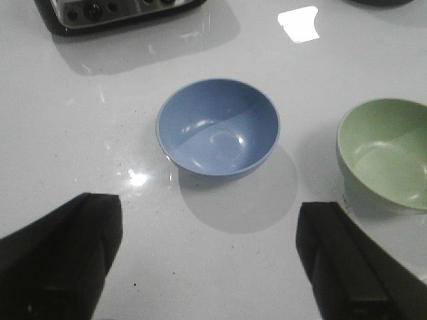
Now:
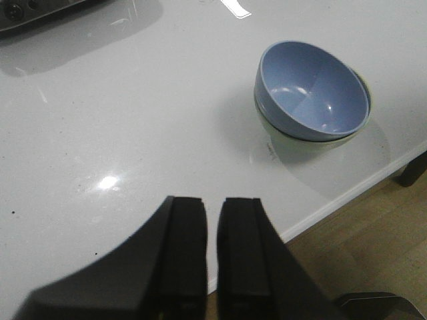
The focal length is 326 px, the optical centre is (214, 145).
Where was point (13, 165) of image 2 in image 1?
[64, 167]
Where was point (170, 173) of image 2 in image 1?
[227, 207]
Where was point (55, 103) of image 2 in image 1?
[117, 108]
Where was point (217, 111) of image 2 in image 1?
[287, 145]
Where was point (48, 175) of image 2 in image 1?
[98, 184]
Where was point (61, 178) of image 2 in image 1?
[111, 190]
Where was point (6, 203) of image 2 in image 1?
[50, 207]
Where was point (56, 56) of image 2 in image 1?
[125, 60]
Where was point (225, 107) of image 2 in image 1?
[296, 143]
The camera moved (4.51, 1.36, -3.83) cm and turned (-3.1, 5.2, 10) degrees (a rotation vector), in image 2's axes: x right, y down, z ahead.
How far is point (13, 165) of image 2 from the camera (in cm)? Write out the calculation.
Same point in image 1: (64, 167)
Lens distortion: small
Corrected for the turn = (64, 167) rotated by (3.1, -5.2, -10) degrees = (32, 179)
Disparity in x = 32 - 13 = 19 px
Pixels from centre = 32 - 214 = -182 px
Depth = (focal length * move right - pixels from centre * move ahead) / disparity = (326 * 4.51 - (-182) * (-3.83)) / 19 = (1470.26 - 697.06) / 19 = 773.2 / 19 = 40.7 cm
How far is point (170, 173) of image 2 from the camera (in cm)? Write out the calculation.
Same point in image 1: (227, 207)
Lens distortion: small
Corrected for the turn = (227, 207) rotated by (3.1, -5.2, -10) degrees = (206, 188)
Disparity in x = 206 - 170 = 36 px
Pixels from centre = 206 - 214 = -8 px
Depth = (focal length * move right - pixels from centre * move ahead) / disparity = (326 * 4.51 - (-8) * (-3.83)) / 36 = (1470.26 - 30.64) / 36 = 1439.62 / 36 = 40.0 cm
